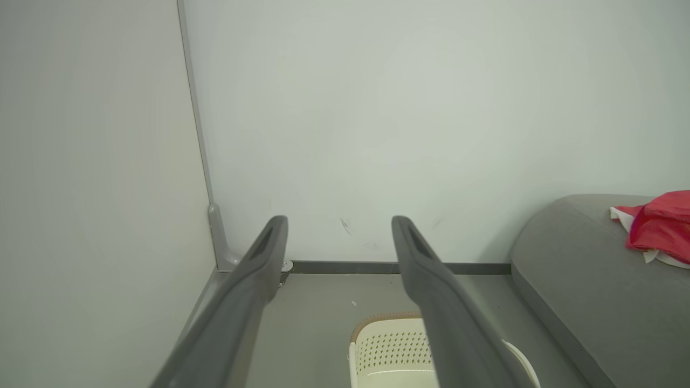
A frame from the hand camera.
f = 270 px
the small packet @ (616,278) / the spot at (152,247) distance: no small packet visible
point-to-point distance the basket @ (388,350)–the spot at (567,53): 29 inches
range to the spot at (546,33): 21 inches
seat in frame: yes
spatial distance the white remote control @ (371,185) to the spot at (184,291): white remote control not found
